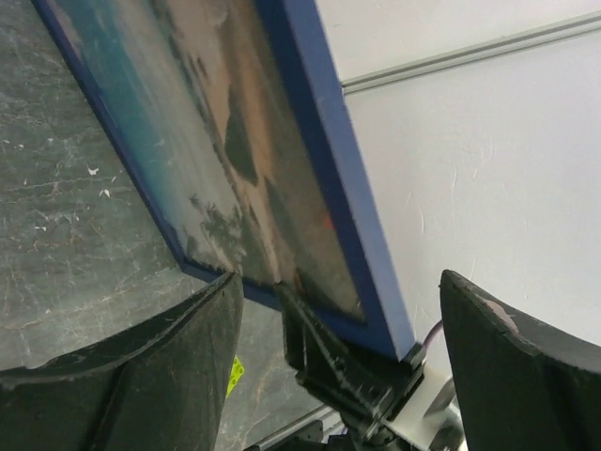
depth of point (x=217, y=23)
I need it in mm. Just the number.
240
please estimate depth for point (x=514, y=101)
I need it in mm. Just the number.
811
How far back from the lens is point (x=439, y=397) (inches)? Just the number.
11.6
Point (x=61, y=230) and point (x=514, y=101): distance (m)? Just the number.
0.832
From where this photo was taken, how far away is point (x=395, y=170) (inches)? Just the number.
36.6
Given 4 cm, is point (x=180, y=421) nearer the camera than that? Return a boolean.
False
